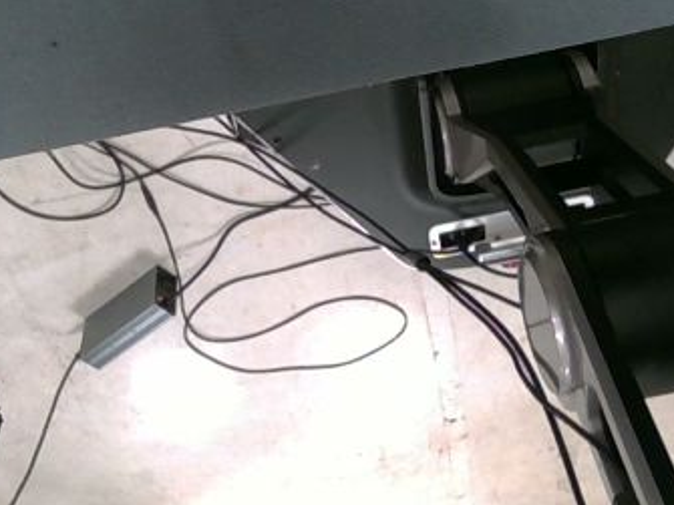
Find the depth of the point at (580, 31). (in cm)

19.3 centimetres

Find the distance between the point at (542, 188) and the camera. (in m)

0.640 metres

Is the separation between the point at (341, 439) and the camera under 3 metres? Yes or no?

yes

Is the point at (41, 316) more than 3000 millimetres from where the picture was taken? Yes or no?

no

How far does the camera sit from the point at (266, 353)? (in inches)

60.0 inches

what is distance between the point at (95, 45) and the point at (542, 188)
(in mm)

510 millimetres

